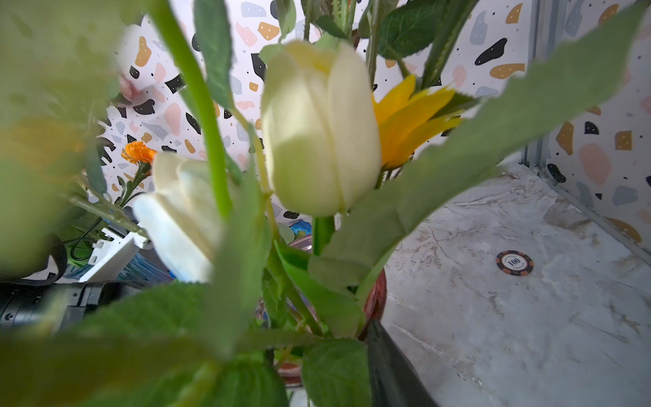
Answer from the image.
what's the forward distance to the poker chip from the fingertips along the tool axis -> 18.9 centimeters
How far should you strafe to line up with the poker chip? -> right by 26.8 centimeters
